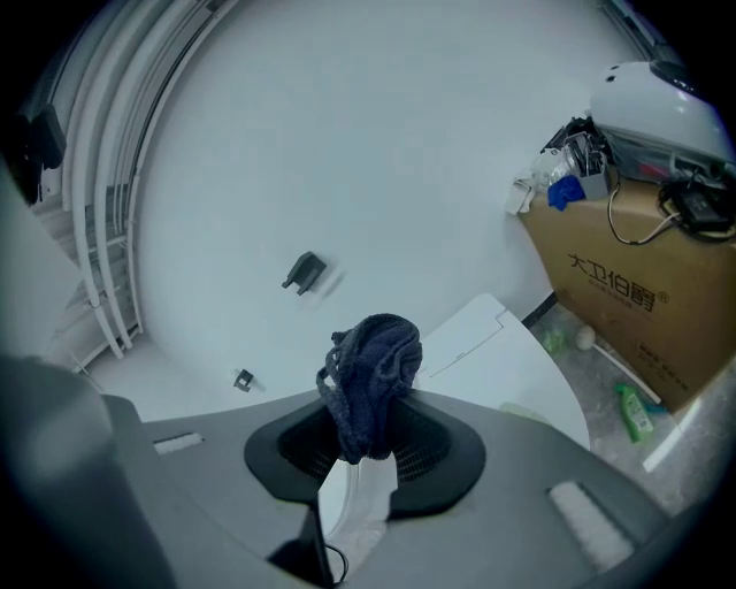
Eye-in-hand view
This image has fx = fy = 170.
the cloth at (372,374)/pixel (271,311) closer to camera = the cloth at (372,374)
pixel (309,213) depth (from camera) = 637 millimetres
distance from camera to pixel (228,398) = 1415 millimetres
the cloth at (372,374) to pixel (257,345) dist = 1189 millimetres
pixel (222,308) observed depth = 901 millimetres
